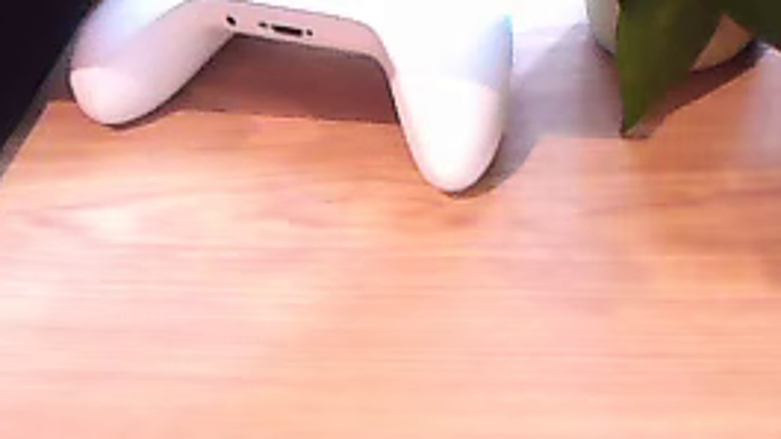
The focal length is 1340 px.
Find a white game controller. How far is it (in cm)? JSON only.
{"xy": [408, 7], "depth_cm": 43.5}
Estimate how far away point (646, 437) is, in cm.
37.0
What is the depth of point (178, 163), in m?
0.46
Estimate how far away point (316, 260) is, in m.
0.43
